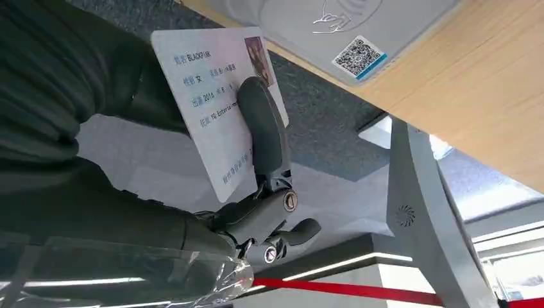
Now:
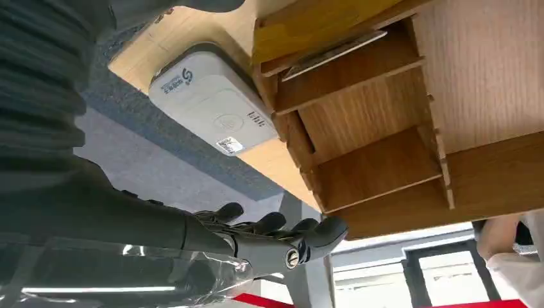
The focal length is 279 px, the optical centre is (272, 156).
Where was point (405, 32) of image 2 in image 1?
out of view
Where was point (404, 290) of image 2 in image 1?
out of view
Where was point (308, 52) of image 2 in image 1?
out of view
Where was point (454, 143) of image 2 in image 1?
out of view
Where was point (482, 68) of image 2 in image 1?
out of view
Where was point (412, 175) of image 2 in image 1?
out of view
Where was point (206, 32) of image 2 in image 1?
out of view
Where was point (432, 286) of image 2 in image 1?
out of view
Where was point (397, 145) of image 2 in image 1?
out of view
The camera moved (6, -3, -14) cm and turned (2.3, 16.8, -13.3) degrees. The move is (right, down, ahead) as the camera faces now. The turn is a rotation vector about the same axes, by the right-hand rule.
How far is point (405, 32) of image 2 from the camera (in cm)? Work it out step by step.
In image 1: out of view, so can't triangulate
Depth ≈ 17.2 cm
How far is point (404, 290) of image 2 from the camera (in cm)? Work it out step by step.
In image 1: out of view, so can't triangulate
Depth ≈ 320.4 cm
